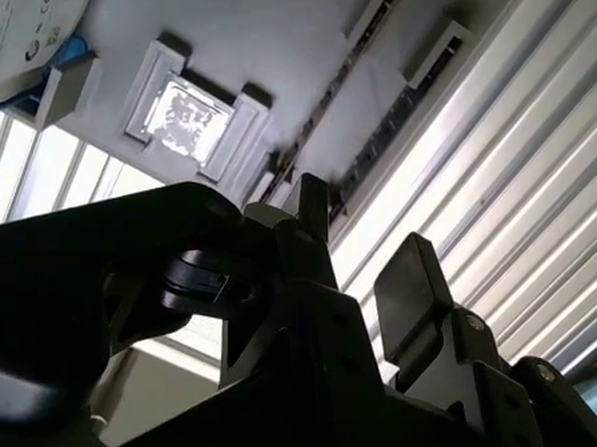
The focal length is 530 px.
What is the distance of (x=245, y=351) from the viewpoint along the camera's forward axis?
104 millimetres

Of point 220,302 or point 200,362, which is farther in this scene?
point 200,362

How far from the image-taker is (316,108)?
11.14 inches

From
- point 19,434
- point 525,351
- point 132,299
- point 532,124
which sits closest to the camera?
point 19,434

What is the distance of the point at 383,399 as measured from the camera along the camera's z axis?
2.92 inches

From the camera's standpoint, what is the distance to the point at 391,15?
0.242 m

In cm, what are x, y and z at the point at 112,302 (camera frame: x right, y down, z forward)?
(-3.0, 1.3, 8.6)

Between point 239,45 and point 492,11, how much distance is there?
0.126 meters

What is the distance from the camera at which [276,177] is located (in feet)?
0.937

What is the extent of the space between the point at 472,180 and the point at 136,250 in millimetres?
251

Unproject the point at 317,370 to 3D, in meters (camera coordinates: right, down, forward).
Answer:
(0.003, 0.021, 0.075)

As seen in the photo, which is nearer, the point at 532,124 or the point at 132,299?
the point at 132,299

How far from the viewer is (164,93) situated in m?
0.272

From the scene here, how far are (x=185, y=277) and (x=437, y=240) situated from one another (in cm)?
24.8

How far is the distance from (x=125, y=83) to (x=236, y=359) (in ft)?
0.710

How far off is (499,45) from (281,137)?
0.403 ft

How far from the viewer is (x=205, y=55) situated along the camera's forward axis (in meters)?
0.273

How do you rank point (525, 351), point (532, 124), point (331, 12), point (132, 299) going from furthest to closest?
point (525, 351), point (532, 124), point (331, 12), point (132, 299)

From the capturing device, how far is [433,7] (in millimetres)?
257

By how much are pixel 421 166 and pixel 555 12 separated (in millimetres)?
102

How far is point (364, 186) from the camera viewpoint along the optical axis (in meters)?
0.302

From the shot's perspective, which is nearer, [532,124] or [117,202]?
[117,202]

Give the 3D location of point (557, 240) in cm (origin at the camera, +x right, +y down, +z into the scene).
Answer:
(16.2, 1.0, 31.9)
